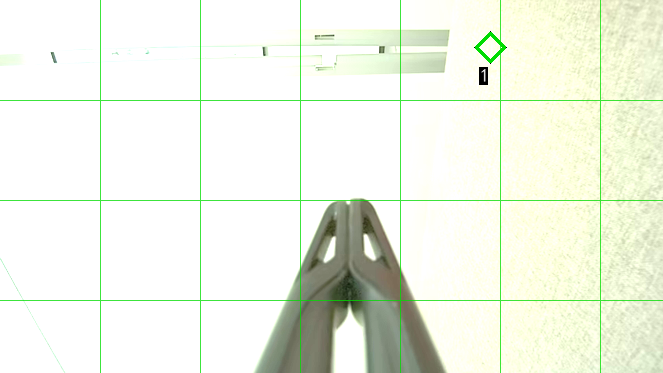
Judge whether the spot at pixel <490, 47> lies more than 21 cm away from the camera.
yes
